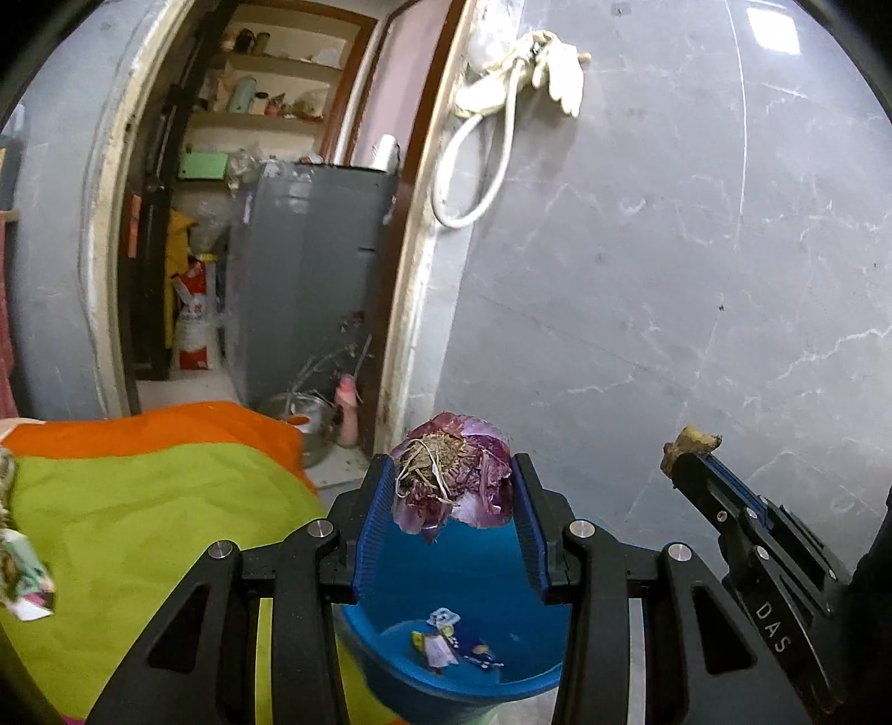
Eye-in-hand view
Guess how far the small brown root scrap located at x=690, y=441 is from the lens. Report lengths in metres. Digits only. 0.129
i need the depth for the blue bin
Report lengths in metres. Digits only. 0.427
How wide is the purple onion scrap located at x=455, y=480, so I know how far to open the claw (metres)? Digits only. 0.037
